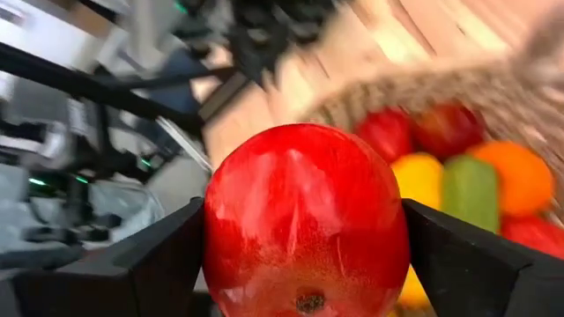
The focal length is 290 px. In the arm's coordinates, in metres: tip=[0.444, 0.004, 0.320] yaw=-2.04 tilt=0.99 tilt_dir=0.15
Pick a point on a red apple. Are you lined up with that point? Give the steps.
Red apple: at (303, 216)
Going straight down, the gripper lands at: (307, 208)
Gap right in the picture ≈ 0.017 m
Gap up in the picture ≈ -0.008 m
Picture right, in the arm's axes = (cos(yaw), sin(yaw)) = (cos(-2.04), sin(-2.04)) = (-0.452, -0.892)
Picture up, in the arm's axes = (-sin(yaw), cos(yaw)) = (0.892, -0.452)
Move = gap right × picture right + gap up × picture up = 0.017 × (-0.452, -0.892) + (-0.008) × (0.892, -0.452) = (-0.015, -0.012) m
New position = tip + move = (0.444, 0.004) + (-0.015, -0.012) = (0.429, -0.008) m
Length of the move = √((-0.015)² + (-0.012)²) = 0.019 m
Lined up (within 0.02 m)? 0.019 < 0.02, so yes
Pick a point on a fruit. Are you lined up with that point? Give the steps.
Fruit: at (220, 238)
Going straight down, the gripper lands at: (307, 208)
Gap right in the picture ≈ -0.009 m
Gap up in the picture ≈ -0.013 m
Picture right, in the arm's axes = (cos(yaw), sin(yaw)) = (cos(-2.04), sin(-2.04)) = (-0.452, -0.892)
Picture up, in the arm's axes = (-sin(yaw), cos(yaw)) = (0.892, -0.452)
Move = gap right × picture right + gap up × picture up = -0.009 × (-0.452, -0.892) + (-0.013) × (0.892, -0.452) = (-0.008, 0.014) m
New position = tip + move = (0.444, 0.004) + (-0.008, 0.014) = (0.436, 0.018) m
Length of the move = √((-0.008)² + 0.014²) = 0.016 m
Lined up (within 0.02 m)? 0.016 < 0.02, so yes
